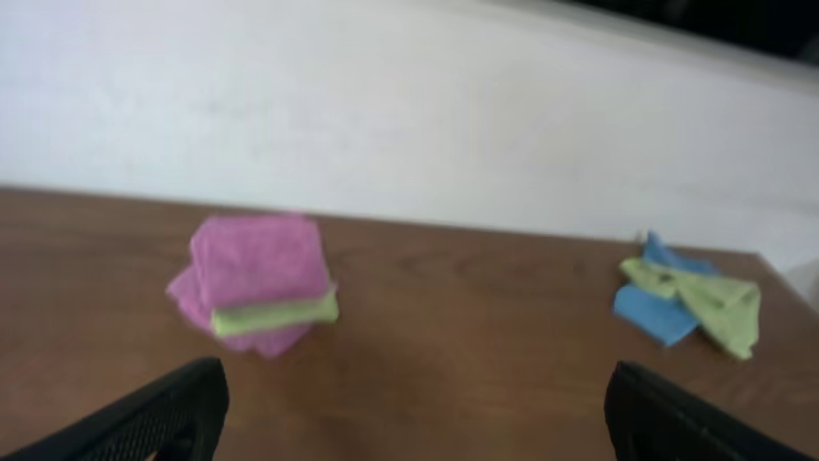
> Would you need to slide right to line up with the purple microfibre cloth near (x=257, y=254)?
no
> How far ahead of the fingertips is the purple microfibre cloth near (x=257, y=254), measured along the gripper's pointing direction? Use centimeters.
36.9 cm
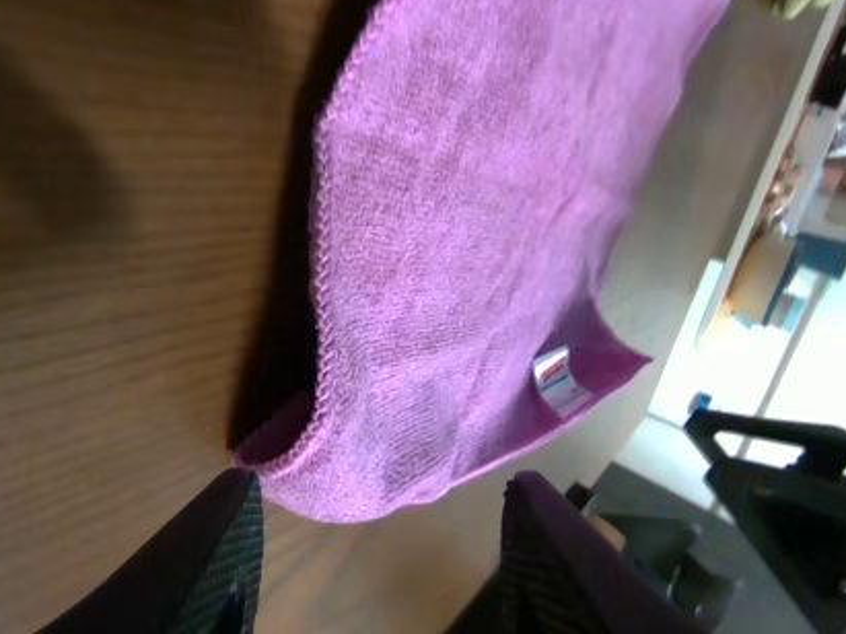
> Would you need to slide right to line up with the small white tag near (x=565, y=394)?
yes
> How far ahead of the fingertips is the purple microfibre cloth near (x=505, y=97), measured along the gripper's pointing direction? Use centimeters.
13.1 cm
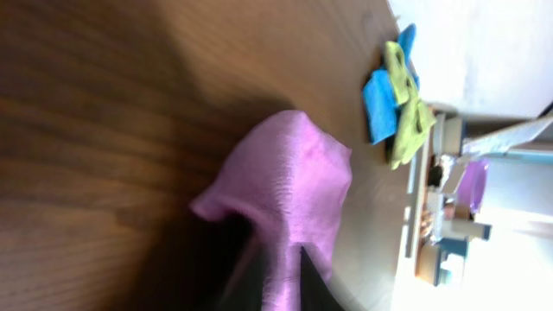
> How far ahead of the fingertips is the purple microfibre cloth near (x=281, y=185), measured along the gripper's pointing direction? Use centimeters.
6.6 cm
